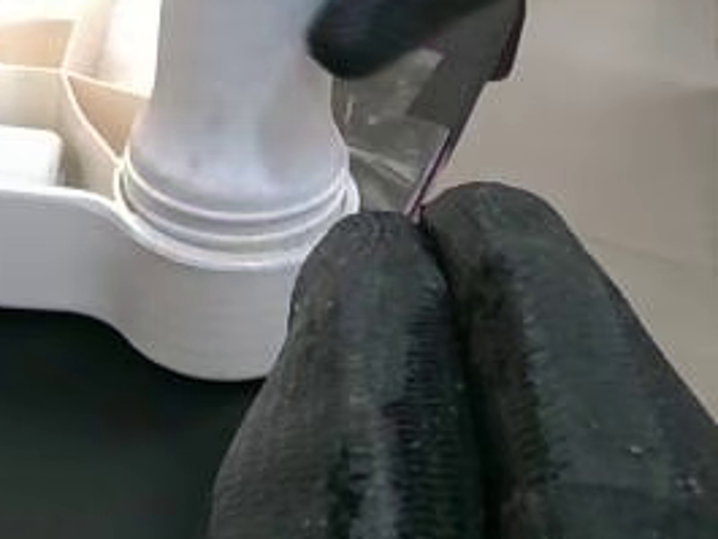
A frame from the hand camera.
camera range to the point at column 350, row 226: 0.09 m
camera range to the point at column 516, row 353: 0.07 m
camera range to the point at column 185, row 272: 0.25 m
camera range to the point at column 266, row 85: 0.23 m
